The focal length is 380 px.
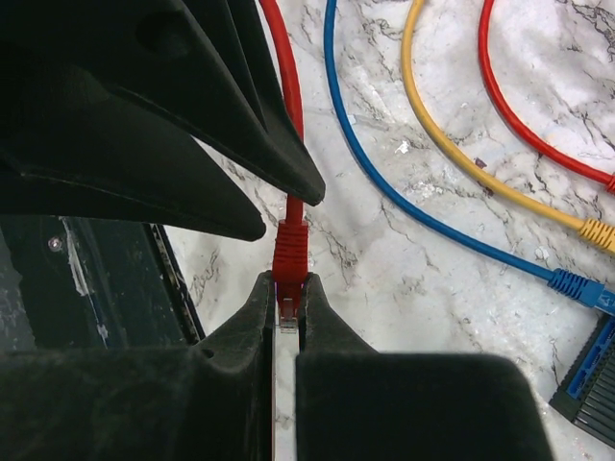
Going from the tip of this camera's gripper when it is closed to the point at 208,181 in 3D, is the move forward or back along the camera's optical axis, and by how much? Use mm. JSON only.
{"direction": "back", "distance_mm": 30}

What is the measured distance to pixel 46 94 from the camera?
0.082 m

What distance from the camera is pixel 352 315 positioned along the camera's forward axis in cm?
23.7

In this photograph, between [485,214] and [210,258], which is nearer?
[485,214]

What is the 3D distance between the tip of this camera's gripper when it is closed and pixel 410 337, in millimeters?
111

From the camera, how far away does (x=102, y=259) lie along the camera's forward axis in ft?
0.942

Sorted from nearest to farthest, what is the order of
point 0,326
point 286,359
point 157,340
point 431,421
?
point 431,421 < point 286,359 < point 157,340 < point 0,326

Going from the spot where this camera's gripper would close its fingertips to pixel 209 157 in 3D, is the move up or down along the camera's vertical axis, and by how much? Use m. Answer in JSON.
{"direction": "up", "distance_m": 0.045}

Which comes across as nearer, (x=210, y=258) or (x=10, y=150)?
(x=10, y=150)

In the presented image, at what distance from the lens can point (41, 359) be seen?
0.110ft

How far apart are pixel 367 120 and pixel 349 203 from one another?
0.055m

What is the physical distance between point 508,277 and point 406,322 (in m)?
0.064

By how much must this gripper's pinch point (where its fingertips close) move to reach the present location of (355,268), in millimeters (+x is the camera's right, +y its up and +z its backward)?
(34, -3, -90)

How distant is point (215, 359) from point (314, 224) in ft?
0.601

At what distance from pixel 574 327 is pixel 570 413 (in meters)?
0.046

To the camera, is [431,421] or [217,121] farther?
[217,121]

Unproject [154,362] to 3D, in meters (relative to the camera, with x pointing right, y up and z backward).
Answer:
(-0.015, -0.013, -0.036)

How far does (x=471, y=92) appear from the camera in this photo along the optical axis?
23.0 centimetres

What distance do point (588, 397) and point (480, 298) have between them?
2.63 inches

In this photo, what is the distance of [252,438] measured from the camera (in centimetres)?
6.9

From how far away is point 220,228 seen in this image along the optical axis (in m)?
0.118

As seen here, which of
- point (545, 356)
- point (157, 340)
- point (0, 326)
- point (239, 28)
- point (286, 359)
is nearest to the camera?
point (239, 28)

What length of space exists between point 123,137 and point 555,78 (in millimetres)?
237

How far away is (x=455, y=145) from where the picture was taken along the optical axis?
0.754ft

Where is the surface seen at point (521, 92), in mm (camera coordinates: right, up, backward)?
(126, 84, -223)

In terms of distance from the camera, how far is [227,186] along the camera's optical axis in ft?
0.420

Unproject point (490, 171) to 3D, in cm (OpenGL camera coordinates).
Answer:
(10.8, 3.7, -22.4)
